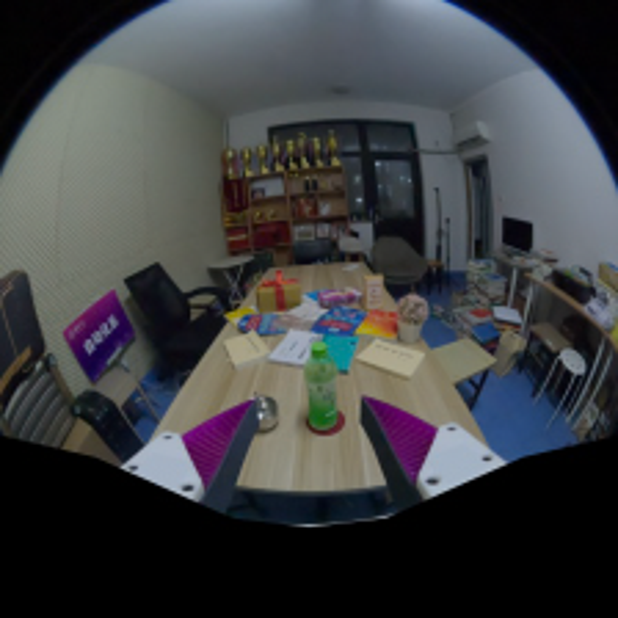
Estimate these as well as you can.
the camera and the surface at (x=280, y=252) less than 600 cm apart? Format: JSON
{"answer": true}
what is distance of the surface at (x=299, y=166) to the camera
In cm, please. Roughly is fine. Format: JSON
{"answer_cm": 292}
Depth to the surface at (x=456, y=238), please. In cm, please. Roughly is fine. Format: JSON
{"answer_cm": 324}
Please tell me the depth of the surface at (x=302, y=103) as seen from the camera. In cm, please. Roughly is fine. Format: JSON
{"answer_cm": 261}
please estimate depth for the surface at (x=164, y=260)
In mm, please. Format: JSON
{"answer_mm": 1900}
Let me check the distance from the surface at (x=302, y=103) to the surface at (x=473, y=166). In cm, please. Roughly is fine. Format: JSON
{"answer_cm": 275}
